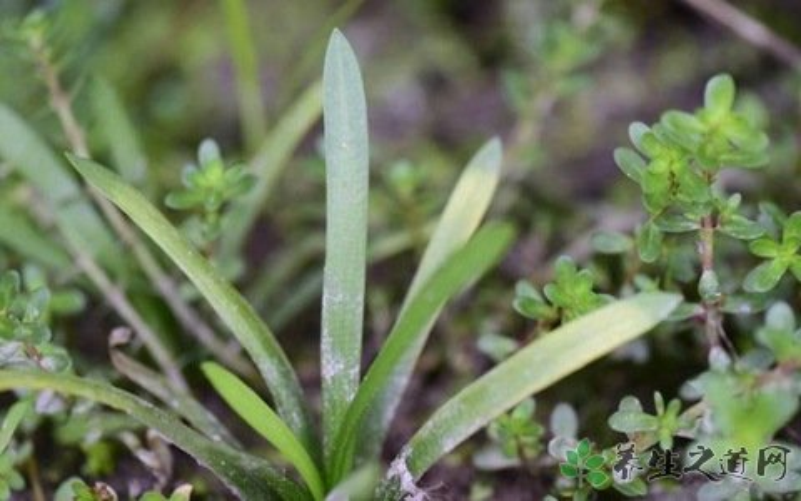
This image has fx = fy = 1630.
Q: Exceeds 0.01 m in width: the small green sprout at (x=693, y=167)?
A: yes
Q: i need the depth for the long green leaf at (x=344, y=231)
(in metres) No need to be exact. Digits only.
A: 0.24
Q: Longest side of the long green leaf at (x=344, y=231) — how long? (in metres) No need to be exact. Digits only.
A: 0.06
Q: Say the depth of the small green sprout at (x=693, y=167). (in metres) No need to be exact. Digits only.
A: 0.25
